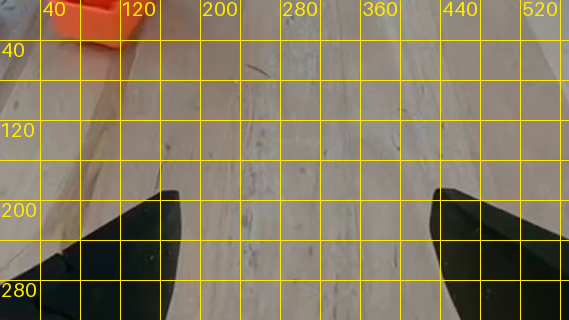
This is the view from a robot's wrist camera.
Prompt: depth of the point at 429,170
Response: 19.1 cm

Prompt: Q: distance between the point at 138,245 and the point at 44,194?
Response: 11.4 cm

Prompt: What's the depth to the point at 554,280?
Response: 7.1 cm

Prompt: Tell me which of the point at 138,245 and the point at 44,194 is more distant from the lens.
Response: the point at 44,194

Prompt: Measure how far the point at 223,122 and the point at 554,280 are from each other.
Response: 14.5 cm

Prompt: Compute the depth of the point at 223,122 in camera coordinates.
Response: 19.9 cm

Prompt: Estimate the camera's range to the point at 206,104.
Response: 20.4 cm

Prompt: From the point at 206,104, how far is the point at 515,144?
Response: 12.4 cm

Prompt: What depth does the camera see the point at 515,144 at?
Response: 20.1 cm

